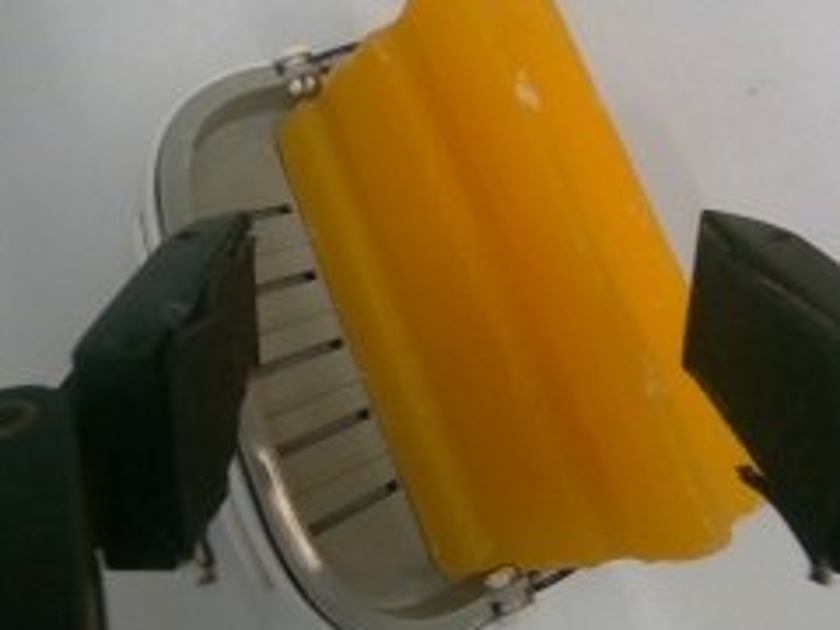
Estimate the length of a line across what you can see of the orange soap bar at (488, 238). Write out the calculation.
Real size ~ 10.8 cm
Edges: (402, 11), (610, 557)
Size in the image = sqrt((610 - 402)**2 + (557 - 11)**2) = 584 px
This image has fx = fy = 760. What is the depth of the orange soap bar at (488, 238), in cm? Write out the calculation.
Depth = focal length * real size / size in the image = 760 * 10.8 / 584 = 14.1 cm
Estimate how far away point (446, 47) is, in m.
0.144
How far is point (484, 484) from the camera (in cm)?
14.8
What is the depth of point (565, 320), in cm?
13.5
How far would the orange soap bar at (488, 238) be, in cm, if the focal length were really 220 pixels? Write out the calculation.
Depth = focal length * real size / size in the image = 220 * 10.8 / 584 = 4.1 cm
